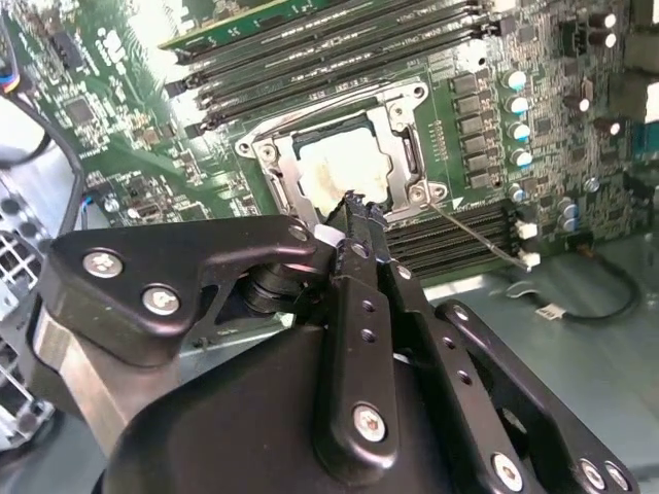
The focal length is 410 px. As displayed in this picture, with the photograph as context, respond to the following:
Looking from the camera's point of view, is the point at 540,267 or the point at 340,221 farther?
the point at 540,267

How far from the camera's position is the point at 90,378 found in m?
0.065

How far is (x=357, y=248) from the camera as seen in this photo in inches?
5.05

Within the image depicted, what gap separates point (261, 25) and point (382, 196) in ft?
0.333

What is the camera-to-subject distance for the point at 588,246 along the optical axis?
0.772ft

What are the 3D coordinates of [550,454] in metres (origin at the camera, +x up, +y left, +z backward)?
(-0.043, -0.046, -0.083)

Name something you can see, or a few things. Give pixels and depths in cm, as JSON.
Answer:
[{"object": "cpu cover", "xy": [412, 154], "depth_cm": 21.3}]

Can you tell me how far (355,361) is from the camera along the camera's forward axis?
73 millimetres

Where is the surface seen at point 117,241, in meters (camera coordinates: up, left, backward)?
(0.001, 0.039, -0.076)

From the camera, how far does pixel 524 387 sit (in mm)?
96

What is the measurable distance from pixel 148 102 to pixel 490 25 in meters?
0.166

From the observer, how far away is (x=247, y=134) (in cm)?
21.3

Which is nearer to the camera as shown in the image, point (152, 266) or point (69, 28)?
point (152, 266)

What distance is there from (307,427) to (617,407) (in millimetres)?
164

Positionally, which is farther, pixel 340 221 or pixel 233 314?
pixel 340 221

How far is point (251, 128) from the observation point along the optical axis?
0.212m

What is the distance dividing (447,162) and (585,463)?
16.6 centimetres

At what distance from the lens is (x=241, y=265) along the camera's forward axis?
9.4 cm
